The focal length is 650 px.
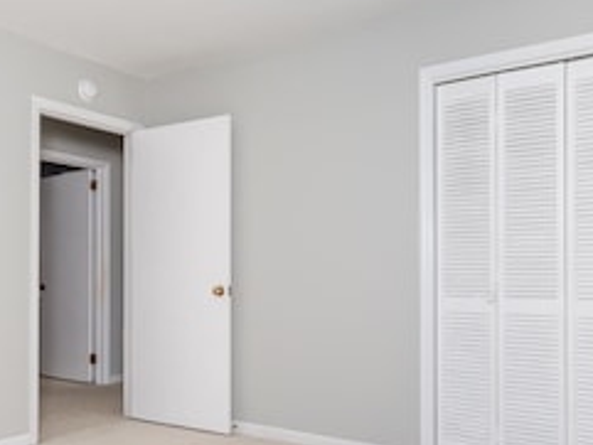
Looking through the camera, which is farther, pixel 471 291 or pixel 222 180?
pixel 222 180

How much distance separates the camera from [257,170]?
4.18m

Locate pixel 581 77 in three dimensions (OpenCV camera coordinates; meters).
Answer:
(1.30, -0.66, 3.25)

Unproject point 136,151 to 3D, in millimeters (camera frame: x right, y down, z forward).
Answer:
(-1154, -497, 4521)

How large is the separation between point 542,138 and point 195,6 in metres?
1.88

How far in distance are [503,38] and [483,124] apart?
423 millimetres

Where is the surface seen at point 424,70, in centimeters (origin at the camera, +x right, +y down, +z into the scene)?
(65, -80, 362)

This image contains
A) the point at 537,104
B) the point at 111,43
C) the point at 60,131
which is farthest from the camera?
the point at 60,131

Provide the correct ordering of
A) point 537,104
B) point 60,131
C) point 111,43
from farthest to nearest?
point 60,131, point 111,43, point 537,104

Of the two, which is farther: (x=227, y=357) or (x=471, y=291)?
(x=227, y=357)

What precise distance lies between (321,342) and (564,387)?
130 cm

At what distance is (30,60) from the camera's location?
384 cm

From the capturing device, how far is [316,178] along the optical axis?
13.0 feet

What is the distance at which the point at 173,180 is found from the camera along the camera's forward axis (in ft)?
14.4

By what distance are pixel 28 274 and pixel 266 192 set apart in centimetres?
155

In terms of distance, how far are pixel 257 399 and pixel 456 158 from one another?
74.0 inches

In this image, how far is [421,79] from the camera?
11.9ft

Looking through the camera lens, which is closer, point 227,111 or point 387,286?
point 387,286

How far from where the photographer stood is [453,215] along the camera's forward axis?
3522mm

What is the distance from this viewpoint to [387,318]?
3.66m

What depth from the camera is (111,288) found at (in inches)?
239

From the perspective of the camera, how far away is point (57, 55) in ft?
13.2

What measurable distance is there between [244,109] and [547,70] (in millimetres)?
1802
